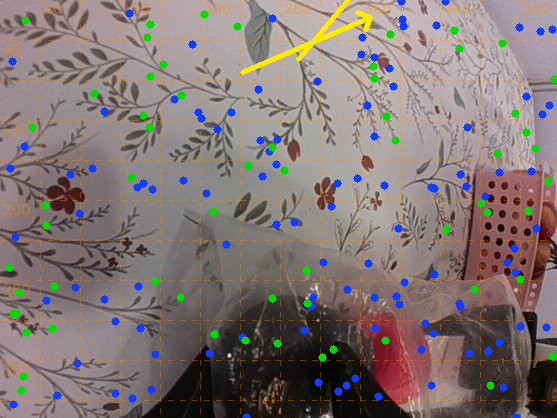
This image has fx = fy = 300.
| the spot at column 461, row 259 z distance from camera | 28.3 centimetres |
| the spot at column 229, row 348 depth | 8.4 centimetres |
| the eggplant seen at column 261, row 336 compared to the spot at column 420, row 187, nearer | the eggplant seen at column 261, row 336 |
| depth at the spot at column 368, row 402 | 5.9 centimetres |
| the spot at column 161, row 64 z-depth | 10.9 centimetres |
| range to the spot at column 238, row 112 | 13.0 centimetres |
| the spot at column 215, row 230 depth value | 13.0 centimetres |
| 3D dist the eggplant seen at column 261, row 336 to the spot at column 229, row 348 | 1.1 centimetres |
